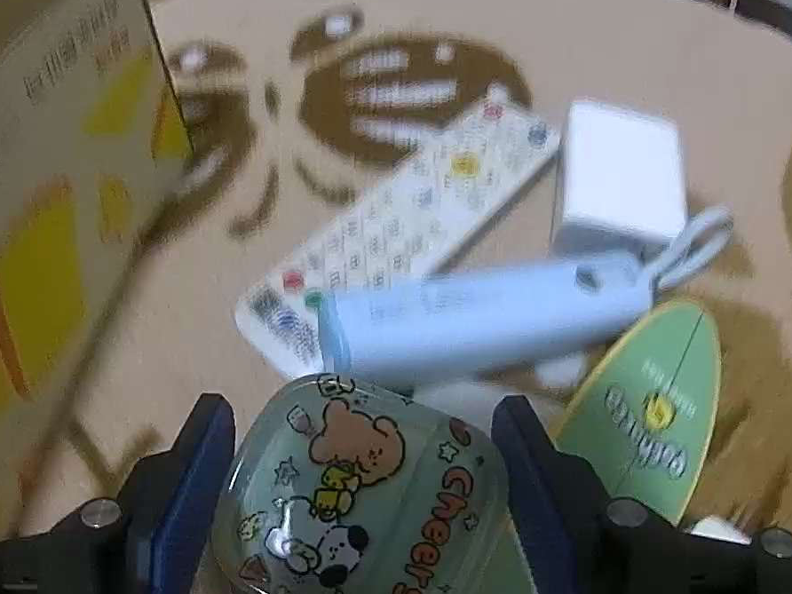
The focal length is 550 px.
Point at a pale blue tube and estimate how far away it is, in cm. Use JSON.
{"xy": [480, 312], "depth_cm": 15.2}
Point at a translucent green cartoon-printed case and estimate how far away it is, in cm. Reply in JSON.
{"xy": [365, 502], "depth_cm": 9.5}
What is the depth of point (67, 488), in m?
0.16
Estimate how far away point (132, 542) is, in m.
0.07
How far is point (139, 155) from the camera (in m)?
0.21
